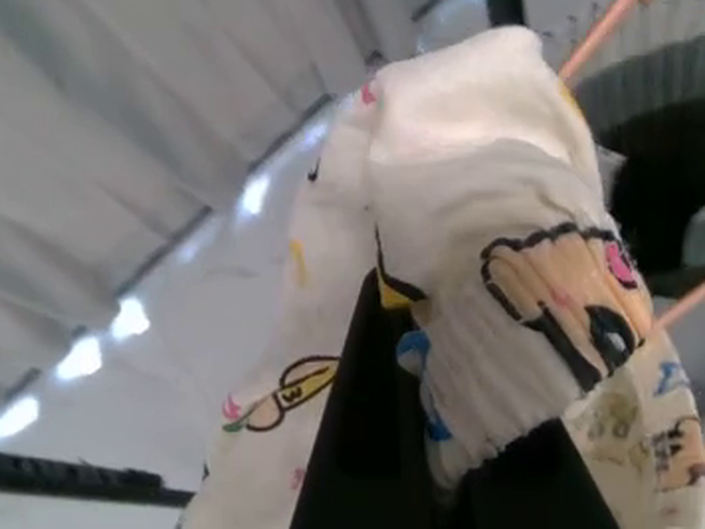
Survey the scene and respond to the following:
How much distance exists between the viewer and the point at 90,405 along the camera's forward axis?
146.5 centimetres

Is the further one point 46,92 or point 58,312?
point 58,312

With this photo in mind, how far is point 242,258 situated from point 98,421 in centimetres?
49.0

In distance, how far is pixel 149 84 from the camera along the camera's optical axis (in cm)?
123.5

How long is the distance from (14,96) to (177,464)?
30.31 inches

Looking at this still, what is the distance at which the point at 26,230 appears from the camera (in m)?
1.284

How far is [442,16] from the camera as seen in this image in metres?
1.550

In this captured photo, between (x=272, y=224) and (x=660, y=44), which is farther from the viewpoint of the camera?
(x=272, y=224)

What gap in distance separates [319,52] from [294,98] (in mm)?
128

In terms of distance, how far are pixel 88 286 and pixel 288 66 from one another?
65.9cm

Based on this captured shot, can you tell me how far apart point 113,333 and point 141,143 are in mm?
479

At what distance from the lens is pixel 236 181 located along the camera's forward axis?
148.5cm

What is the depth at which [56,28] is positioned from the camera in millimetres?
1029

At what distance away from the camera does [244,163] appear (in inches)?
59.38

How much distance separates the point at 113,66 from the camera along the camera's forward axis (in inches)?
45.69

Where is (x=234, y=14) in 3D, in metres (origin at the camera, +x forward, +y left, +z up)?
(1.238, 0.221, 0.471)

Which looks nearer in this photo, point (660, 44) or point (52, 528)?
point (660, 44)

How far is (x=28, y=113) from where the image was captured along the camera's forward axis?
1.098 meters

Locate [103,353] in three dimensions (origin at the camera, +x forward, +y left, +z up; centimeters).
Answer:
(150.9, 58.1, -21.1)

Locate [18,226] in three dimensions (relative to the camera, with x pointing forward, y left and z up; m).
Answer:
(1.261, 0.647, 0.072)

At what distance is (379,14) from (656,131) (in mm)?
615
